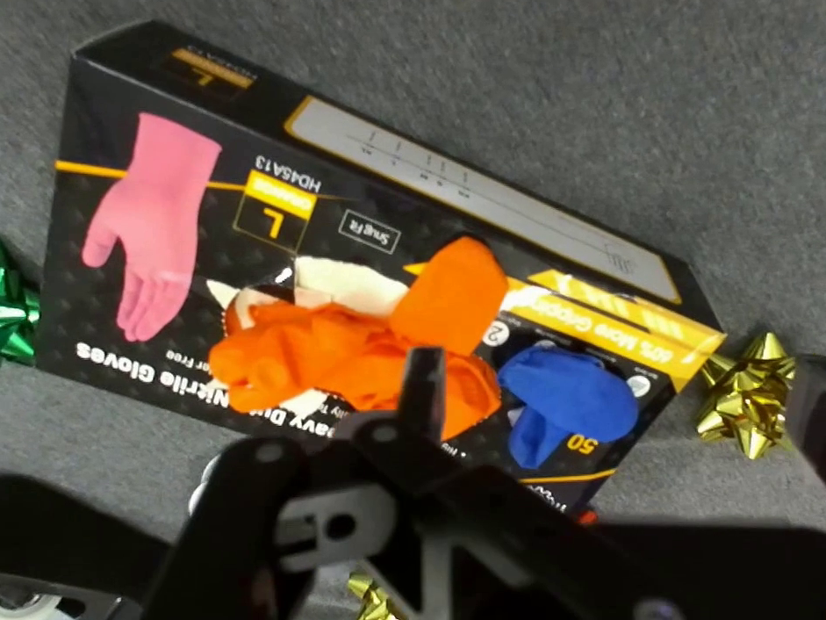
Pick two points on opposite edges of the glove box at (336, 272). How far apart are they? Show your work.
Real size ~ 23.6 cm
Opposite edges: (55, 180), (682, 387)
Apparent size = sqrt((682 - 55)**2 + (387 - 180)**2) = 660 px
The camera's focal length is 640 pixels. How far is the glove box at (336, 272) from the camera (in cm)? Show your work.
Depth = focal length * real size / apparent size = 640 * 23.6 / 660 = 22.9 cm
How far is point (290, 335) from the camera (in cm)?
21.3
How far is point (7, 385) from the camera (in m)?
0.328
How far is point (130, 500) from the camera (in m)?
0.375
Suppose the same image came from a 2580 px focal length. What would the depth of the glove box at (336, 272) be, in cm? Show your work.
Depth = focal length * real size / apparent size = 2580 * 23.6 / 660 = 92.3 cm
